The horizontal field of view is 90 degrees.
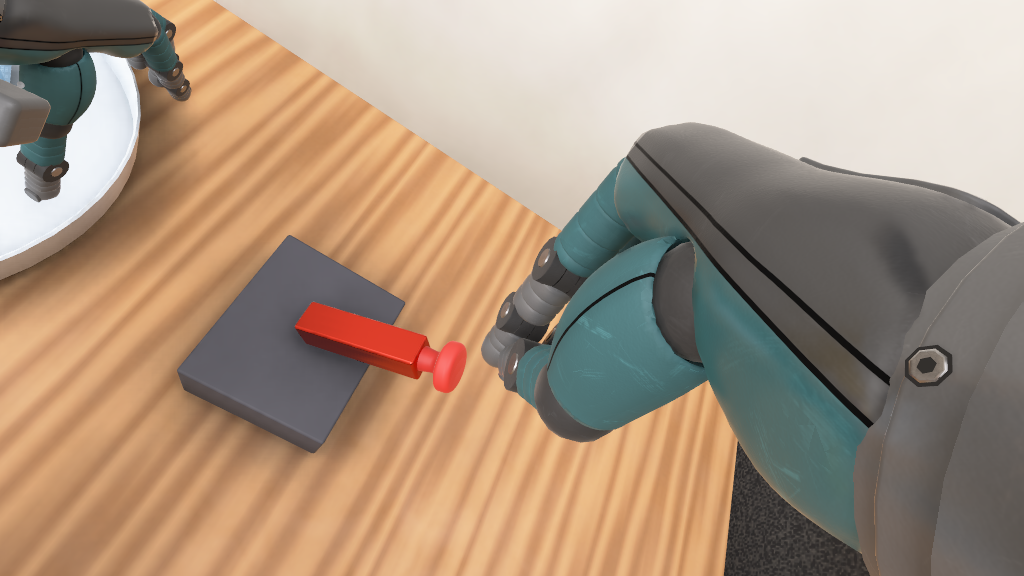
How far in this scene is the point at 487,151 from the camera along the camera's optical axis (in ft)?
3.79

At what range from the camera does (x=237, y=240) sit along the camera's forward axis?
41.0 centimetres

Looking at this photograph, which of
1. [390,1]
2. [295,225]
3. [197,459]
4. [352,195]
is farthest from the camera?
[390,1]

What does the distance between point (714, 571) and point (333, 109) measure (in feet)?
1.89

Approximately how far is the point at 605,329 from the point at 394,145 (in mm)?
468

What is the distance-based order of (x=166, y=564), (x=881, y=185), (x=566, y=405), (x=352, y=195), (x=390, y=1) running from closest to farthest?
(x=881, y=185)
(x=566, y=405)
(x=166, y=564)
(x=352, y=195)
(x=390, y=1)

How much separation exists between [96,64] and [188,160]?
10.3 centimetres

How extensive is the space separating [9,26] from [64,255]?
0.18m

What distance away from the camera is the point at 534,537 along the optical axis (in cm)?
42.0

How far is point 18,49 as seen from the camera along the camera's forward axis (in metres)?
0.23

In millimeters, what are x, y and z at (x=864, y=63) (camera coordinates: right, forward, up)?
(526, 762, 335)

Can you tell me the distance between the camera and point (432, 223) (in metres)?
0.50

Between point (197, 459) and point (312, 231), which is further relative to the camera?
point (312, 231)

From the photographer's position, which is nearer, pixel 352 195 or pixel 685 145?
pixel 685 145

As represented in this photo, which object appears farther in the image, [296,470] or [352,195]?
[352,195]

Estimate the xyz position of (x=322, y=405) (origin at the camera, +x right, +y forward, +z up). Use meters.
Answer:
(-0.127, 0.342, -0.079)

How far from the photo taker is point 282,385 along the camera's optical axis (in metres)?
0.34

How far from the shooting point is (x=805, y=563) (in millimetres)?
540

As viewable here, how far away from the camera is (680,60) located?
85.1cm

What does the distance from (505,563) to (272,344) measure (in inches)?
9.62

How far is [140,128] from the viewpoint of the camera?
411mm

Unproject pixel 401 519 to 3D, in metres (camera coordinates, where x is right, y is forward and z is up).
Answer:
(-0.083, 0.382, -0.173)

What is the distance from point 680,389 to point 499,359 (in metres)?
0.09
